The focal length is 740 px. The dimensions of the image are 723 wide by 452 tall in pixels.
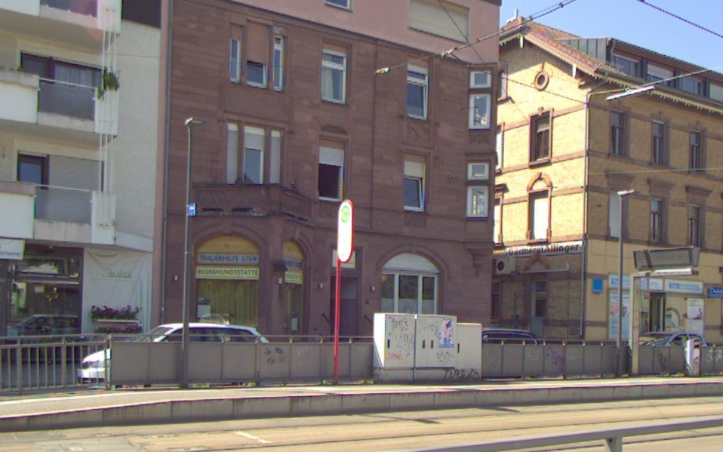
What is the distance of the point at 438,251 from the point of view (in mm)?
29415

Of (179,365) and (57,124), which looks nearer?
(179,365)

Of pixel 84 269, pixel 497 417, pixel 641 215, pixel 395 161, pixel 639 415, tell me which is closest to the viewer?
pixel 497 417

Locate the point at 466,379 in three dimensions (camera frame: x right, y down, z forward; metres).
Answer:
(2.33, 3.29, 16.50)

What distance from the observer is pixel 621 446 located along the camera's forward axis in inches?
392

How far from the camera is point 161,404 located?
35.1 feet

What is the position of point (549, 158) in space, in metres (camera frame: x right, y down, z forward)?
(8.89, -2.99, 36.34)

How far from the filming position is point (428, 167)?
29.4 metres

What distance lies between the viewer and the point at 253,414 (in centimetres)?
1149

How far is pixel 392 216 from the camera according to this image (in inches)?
1113

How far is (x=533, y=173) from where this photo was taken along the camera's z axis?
3710 centimetres

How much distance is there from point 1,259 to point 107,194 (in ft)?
11.4

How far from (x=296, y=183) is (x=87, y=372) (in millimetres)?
13189

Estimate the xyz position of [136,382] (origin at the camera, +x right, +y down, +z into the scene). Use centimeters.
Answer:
(-396, 262, 1266)

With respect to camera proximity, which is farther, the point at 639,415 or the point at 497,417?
the point at 639,415

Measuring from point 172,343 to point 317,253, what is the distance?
1329 cm

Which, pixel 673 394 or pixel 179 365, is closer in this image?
pixel 179 365

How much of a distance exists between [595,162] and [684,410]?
71.9 feet

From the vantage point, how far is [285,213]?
25.0m

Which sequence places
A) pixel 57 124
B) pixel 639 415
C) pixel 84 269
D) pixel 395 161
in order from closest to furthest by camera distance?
pixel 639 415
pixel 57 124
pixel 84 269
pixel 395 161

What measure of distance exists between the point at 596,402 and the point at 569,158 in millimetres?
21599

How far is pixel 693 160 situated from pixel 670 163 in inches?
92.0

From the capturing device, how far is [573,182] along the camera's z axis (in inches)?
1383
